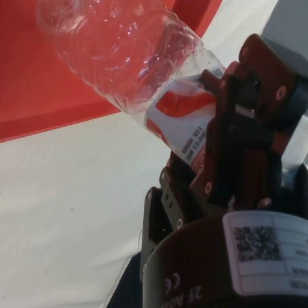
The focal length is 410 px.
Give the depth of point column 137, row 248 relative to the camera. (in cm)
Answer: The depth is 91.9 cm.
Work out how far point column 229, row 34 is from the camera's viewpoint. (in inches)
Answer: Estimated at 21.6 in.
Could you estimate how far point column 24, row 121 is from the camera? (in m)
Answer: 0.351 m.
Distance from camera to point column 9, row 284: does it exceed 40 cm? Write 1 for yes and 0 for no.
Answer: 1
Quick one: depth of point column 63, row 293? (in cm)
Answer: The depth is 75.3 cm.
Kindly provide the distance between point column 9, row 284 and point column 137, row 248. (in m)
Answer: Roughly 0.388 m in a straight line.
